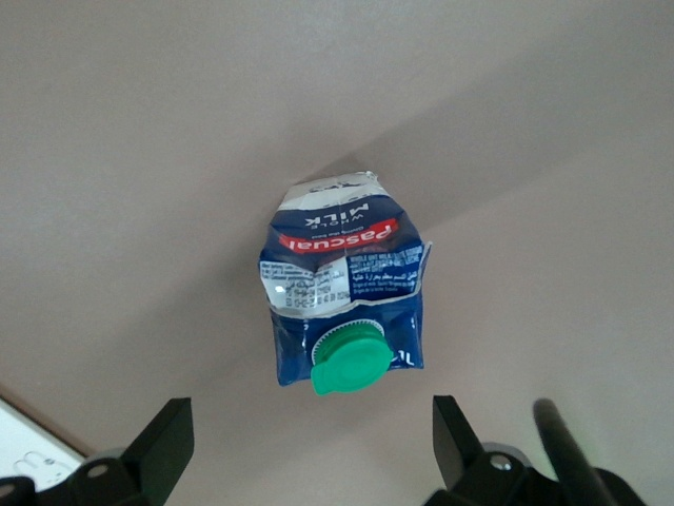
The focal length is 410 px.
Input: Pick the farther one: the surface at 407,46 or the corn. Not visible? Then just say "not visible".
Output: not visible
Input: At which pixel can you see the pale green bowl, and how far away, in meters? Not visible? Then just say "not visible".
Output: not visible
